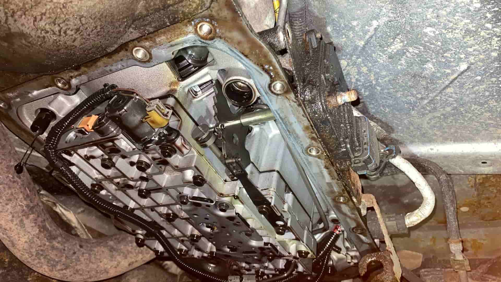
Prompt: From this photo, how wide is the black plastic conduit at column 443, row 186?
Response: 0.7 inches

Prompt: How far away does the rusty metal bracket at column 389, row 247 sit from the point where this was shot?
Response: 34.6 inches

